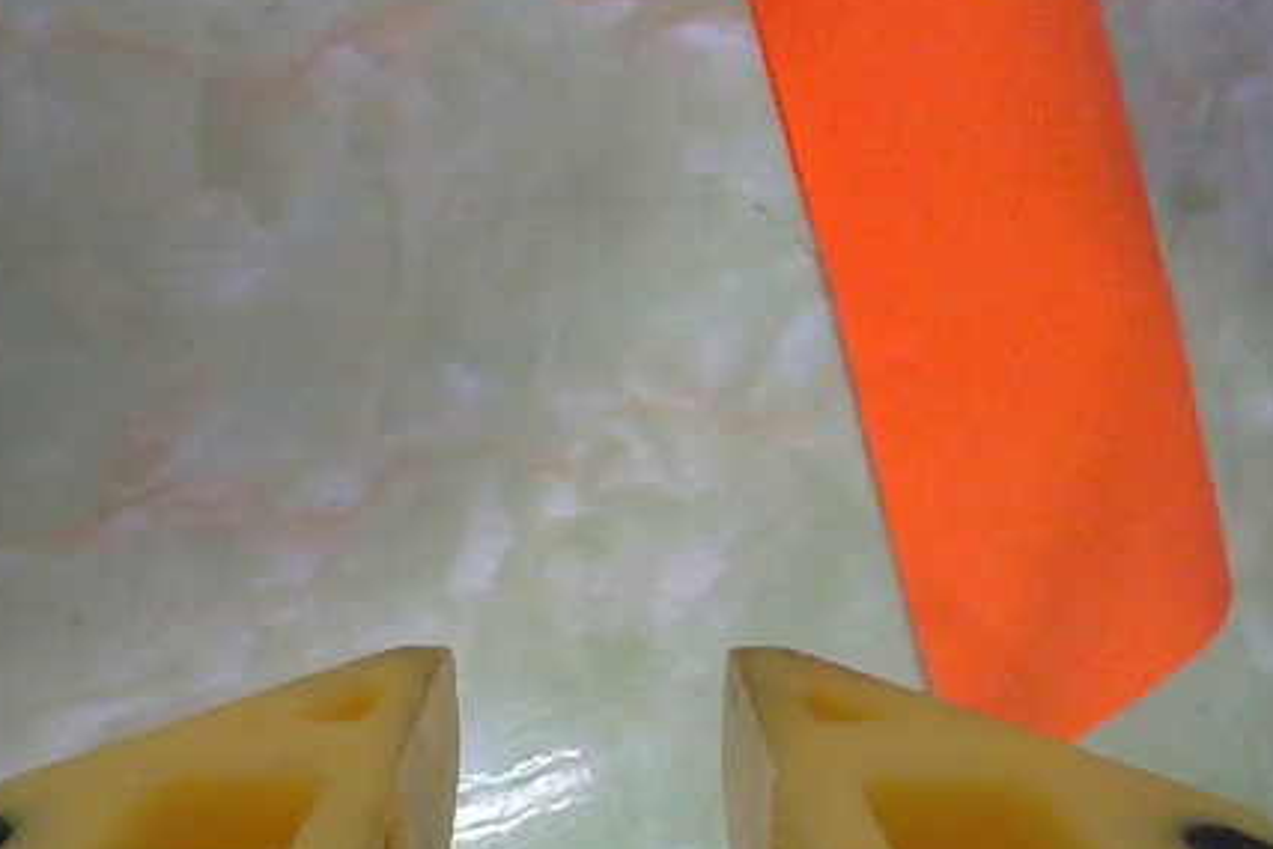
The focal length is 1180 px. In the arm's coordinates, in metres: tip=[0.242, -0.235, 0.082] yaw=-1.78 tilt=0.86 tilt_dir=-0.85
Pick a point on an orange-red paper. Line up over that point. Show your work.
Orange-red paper: pixel (964, 210)
Going straight down, the gripper lands at: (287, 556)
Gap right in the picture: about 0.135 m
Gap up in the picture: about 0.062 m
Picture right, in the arm's axes = (cos(yaw), sin(yaw)) = (cos(-1.78), sin(-1.78)) = (-0.208, -0.978)
Picture up, in the arm's axes = (-sin(yaw), cos(yaw)) = (0.978, -0.208)
Move = gap right * picture right + gap up * picture up = 0.135 * (-0.208, -0.978) + 0.062 * (0.978, -0.208) = (0.033, -0.145) m
New position = tip + move = (0.242, -0.235) + (0.033, -0.145) = (0.275, -0.380) m
Distance to move = sqrt(0.033^2 + (-0.145)^2) = 0.149 m
Lined up to begin with (within 0.02 m)? 0.149 >= 0.02, so no
